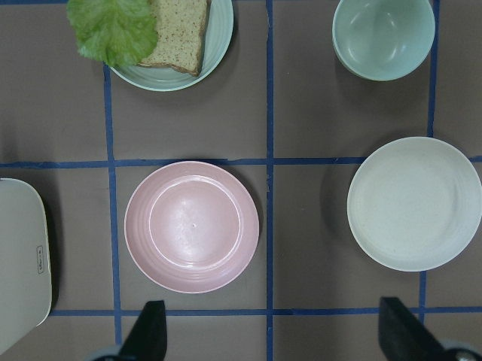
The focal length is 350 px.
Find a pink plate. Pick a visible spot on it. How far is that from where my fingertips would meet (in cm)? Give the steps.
Where the fingertips would meet: at (270, 306), depth ≈ 16.0 cm
Pink plate: at (191, 222), depth ≈ 54.5 cm
Ahead = object depth - fingertip depth = 54.5 - 16.0 = 38.5 cm
Right of the fingertips ≈ -9.4 cm
Down from the fingertips ≈ 0.8 cm
Total distance = sqrt(ahead^2 + right^2 + down^2) = sqrt(38.5^2 + (-9.4)^2 + 0.8^2) = 39.6 cm
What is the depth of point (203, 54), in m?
0.513
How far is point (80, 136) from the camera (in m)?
0.535
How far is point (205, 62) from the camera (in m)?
0.513
